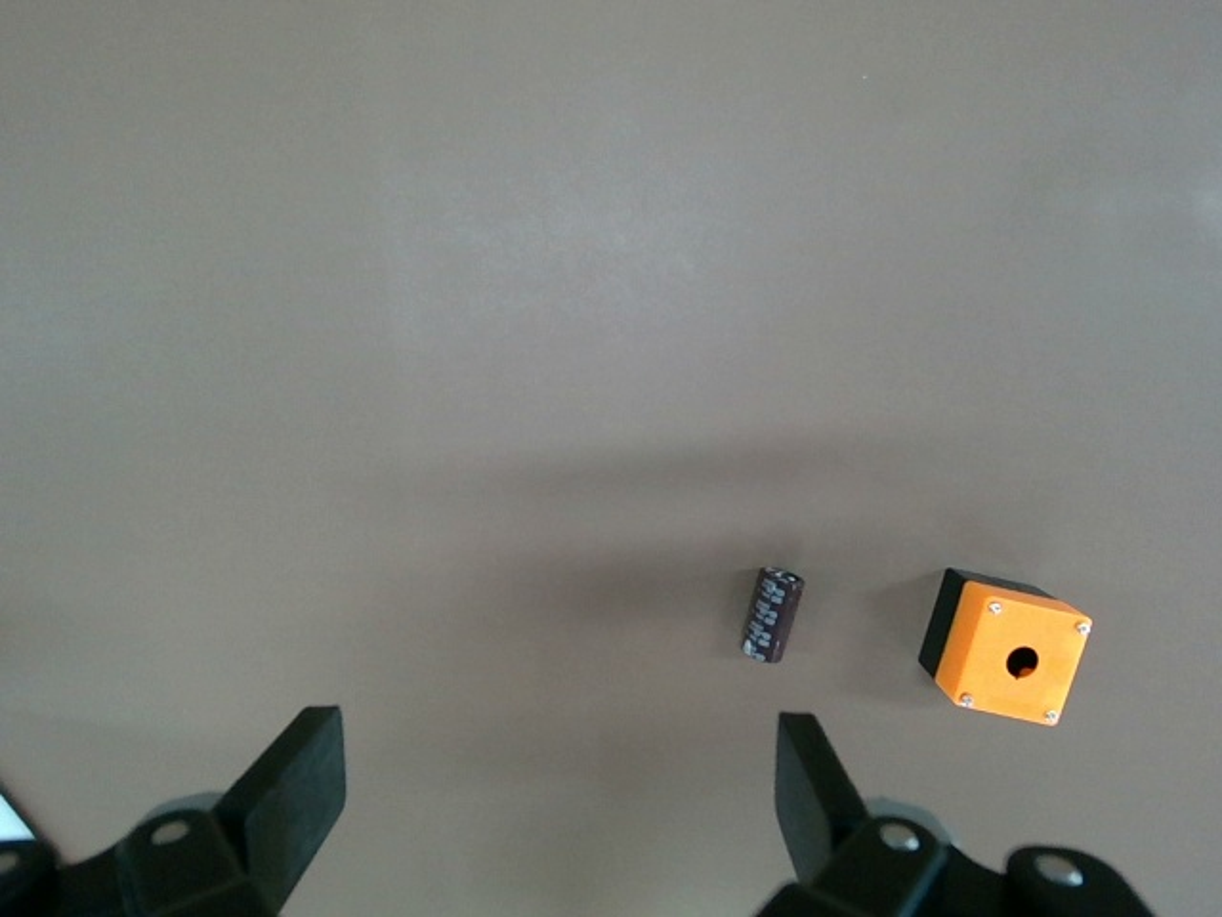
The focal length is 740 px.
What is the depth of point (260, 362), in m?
0.516
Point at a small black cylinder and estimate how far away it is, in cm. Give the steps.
Location: (778, 587)
Endpoints: (756, 660), (784, 571)
Span in the image = √((784 - 756)² + (660 - 571)²) = 93 px
Physical span ≈ 6.6 cm
Depth = focal length · physical span / span in the image = 740 · 6.6 / 93 = 52.5 cm
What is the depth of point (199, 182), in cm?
49.6
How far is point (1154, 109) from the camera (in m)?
0.479
